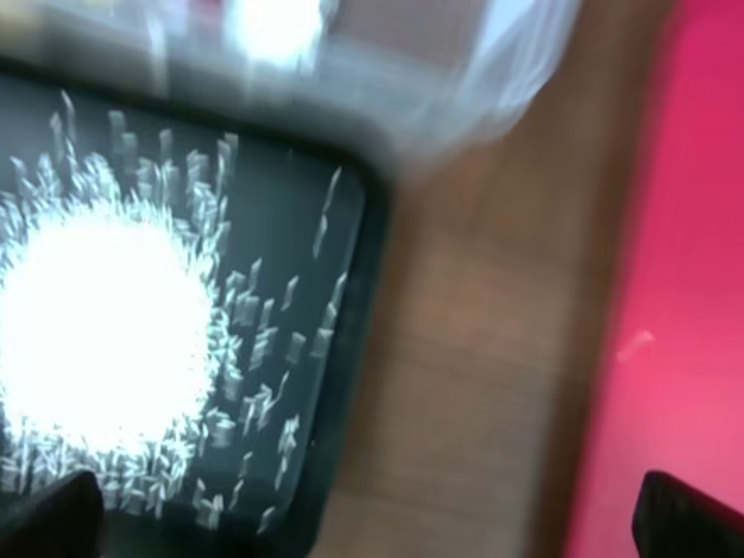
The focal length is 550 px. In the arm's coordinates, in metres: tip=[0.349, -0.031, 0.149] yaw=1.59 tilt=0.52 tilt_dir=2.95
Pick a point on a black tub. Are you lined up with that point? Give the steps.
Black tub: pixel (350, 340)
Where the gripper would land: (330, 396)
Gap right in the picture ≈ 0.008 m
Gap up in the picture ≈ 0.026 m
Picture right, in the arm's axes = (cos(yaw), sin(yaw)) = (cos(1.59), sin(1.59)) = (-0.019, 1.000)
Picture up, in the arm's axes = (-sin(yaw), cos(yaw)) = (-1.000, -0.019)
Move = gap right × picture right + gap up × picture up = 0.008 × (-0.019, 1.000) + 0.026 × (-1.000, -0.019) = (-0.026, 0.008) m
Goal = tip + move = (0.349, -0.031) + (-0.026, 0.008) = (0.323, -0.023) m
Distance to move = √((-0.026)² + 0.008²) = 0.027 m
Lined up (within 0.02 m)? 0.027 ≥ 0.02, so no
